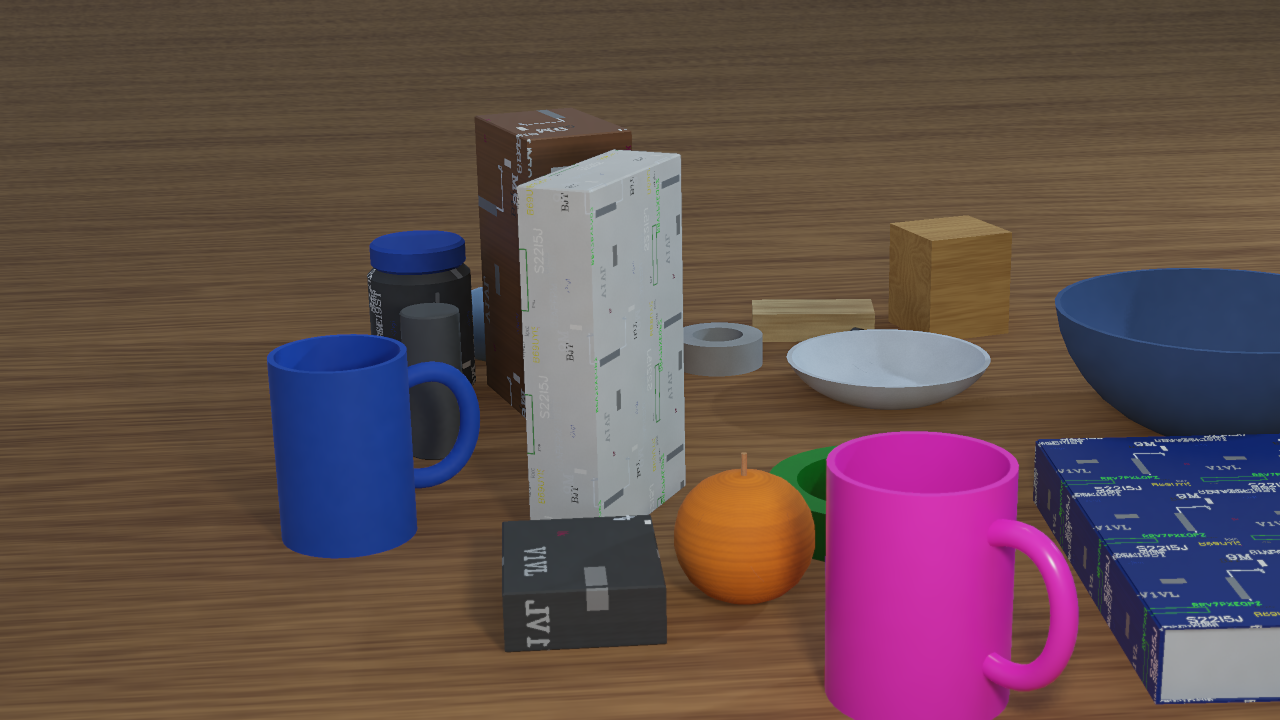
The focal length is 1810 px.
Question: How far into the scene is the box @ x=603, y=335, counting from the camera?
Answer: 83.6cm

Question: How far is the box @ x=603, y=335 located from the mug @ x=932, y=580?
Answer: 22.9cm

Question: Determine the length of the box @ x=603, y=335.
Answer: 17.3cm

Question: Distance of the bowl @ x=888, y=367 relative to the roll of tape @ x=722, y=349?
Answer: 10.3cm

